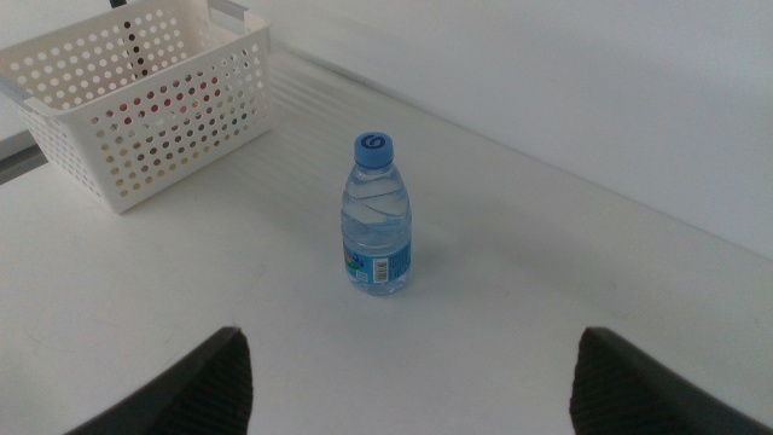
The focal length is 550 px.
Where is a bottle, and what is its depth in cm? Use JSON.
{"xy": [375, 201], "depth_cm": 44.1}
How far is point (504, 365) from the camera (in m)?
0.47
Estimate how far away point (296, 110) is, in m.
0.76
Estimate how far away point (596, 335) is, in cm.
10.7
